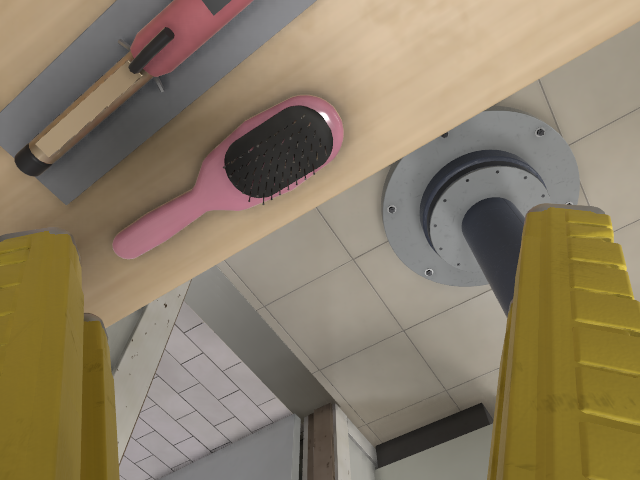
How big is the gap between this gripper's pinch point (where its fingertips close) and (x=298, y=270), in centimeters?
137.7

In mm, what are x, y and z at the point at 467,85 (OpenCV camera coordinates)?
(115, -121, 384)

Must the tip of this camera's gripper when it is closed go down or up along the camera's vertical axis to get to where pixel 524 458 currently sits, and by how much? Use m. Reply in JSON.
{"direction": "down", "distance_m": 0.019}

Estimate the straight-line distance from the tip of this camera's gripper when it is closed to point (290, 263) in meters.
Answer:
1.364

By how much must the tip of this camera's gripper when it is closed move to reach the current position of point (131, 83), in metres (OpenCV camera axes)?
(-0.128, -0.122, 0.202)

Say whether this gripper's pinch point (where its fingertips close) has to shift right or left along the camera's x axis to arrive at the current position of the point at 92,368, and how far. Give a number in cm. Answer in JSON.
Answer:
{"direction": "left", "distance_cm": 5.5}

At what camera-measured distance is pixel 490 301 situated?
1583 mm

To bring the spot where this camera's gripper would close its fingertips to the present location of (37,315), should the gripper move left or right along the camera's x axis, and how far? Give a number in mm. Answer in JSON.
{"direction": "left", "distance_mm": 52}

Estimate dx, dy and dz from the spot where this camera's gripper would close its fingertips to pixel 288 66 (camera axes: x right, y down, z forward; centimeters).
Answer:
(-1.9, -14.4, 22.9)

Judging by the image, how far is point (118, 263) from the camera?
18.24 inches

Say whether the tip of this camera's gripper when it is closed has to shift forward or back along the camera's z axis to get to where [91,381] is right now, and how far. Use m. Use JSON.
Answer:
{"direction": "back", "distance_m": 0.021}

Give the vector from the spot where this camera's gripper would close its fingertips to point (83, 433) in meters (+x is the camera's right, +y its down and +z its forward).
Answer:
(-0.048, 0.032, -0.035)

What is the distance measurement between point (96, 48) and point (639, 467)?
15.94 inches

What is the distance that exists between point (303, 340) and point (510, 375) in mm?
1612

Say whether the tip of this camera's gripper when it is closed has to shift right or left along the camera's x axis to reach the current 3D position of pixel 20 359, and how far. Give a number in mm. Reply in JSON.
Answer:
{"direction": "left", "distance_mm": 49}

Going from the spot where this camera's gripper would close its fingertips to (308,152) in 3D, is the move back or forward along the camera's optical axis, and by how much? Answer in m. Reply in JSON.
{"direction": "forward", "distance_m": 0.240}

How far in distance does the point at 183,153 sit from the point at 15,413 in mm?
353

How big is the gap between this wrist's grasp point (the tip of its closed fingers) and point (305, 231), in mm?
1306

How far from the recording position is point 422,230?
1.399 m

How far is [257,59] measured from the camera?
14.68 inches
